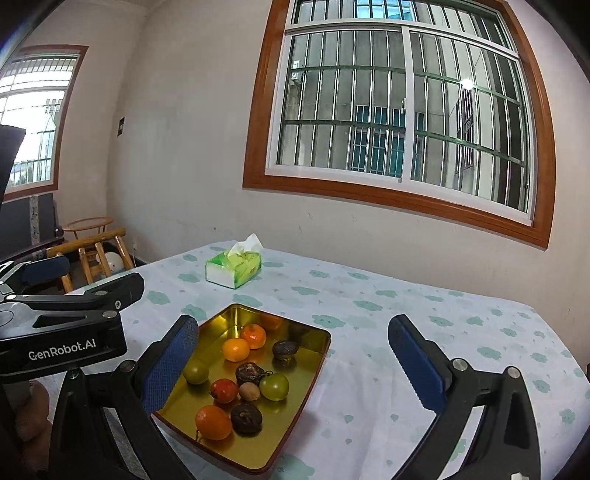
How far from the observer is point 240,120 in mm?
1043

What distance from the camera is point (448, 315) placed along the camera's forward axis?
0.47m

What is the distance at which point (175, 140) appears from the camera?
127.7 cm

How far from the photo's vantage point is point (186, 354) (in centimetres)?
8.9

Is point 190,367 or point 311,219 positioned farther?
point 311,219

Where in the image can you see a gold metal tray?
[313, 366]

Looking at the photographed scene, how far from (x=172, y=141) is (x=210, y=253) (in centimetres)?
109.6

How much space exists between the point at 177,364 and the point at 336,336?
352 millimetres

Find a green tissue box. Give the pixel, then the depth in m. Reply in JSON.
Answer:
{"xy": [233, 268], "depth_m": 0.521}

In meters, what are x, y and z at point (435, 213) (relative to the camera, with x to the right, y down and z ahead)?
(0.557, -0.146, 0.760)

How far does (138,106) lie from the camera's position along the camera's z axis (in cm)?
145.9

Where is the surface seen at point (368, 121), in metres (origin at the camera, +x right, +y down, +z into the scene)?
(0.381, -0.655, 0.971)

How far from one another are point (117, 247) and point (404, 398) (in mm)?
1094

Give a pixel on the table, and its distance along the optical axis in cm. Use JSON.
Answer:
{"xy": [406, 303], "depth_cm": 52.6}

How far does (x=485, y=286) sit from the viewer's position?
2.310ft

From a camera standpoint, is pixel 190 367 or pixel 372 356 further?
pixel 372 356

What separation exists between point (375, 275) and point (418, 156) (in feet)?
2.14

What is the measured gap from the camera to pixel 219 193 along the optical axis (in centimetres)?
119.0

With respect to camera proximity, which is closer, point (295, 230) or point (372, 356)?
point (372, 356)

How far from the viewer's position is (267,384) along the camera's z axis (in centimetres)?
23.8
